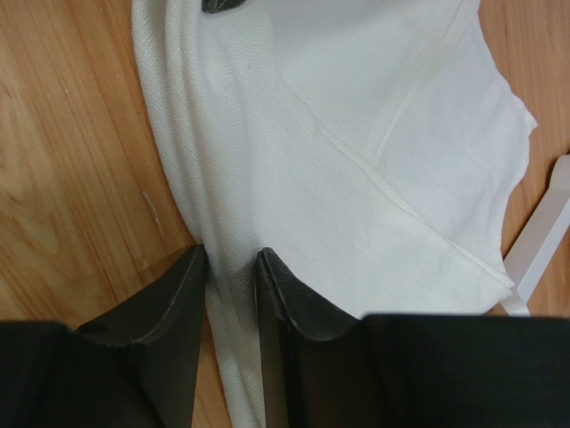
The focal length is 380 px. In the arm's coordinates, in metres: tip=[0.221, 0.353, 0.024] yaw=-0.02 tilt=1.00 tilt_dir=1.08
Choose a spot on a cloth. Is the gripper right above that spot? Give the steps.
Cloth: at (341, 122)
Spot straight below the gripper: (228, 256)
Gap right in the image ~ 0.069 m
Gap up in the image ~ 0.060 m
Image right, in the arm's axes = (cos(yaw), sin(yaw)) = (cos(-0.02), sin(-0.02)) = (1.000, -0.020)
Image up, in the arm's axes = (-sin(yaw), cos(yaw)) = (0.020, 1.000)
Move = gap right * image right + gap up * image up = 0.069 * (1.000, -0.020) + 0.060 * (0.020, 1.000) = (0.070, 0.059) m
New position = tip + move = (0.221, 0.353) + (0.070, 0.059) = (0.291, 0.412) m
Length of the move = sqrt(0.070**2 + 0.059**2) = 0.092 m
Lined up (within 0.02 m)? 0.092 >= 0.02, so no
